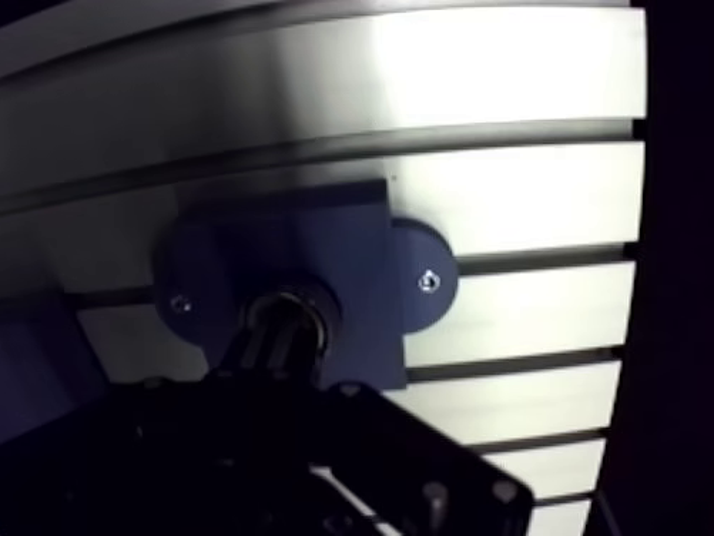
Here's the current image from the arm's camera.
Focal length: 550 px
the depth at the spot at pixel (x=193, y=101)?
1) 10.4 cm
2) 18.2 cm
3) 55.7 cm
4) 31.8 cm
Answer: 2
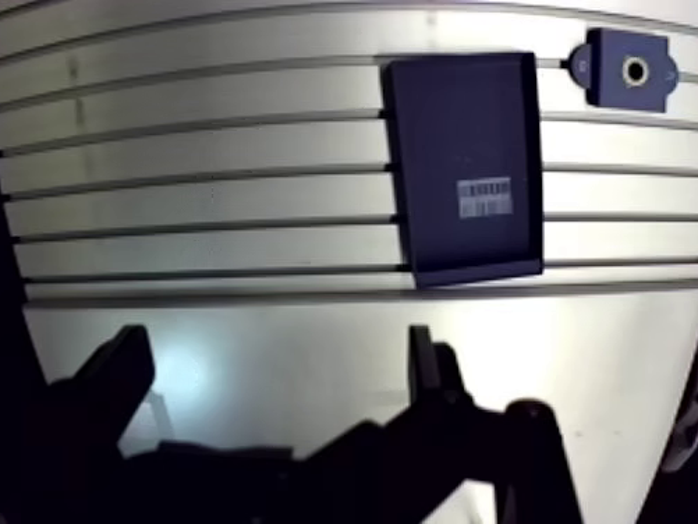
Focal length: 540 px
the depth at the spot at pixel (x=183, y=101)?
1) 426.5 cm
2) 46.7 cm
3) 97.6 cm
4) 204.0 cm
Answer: 2
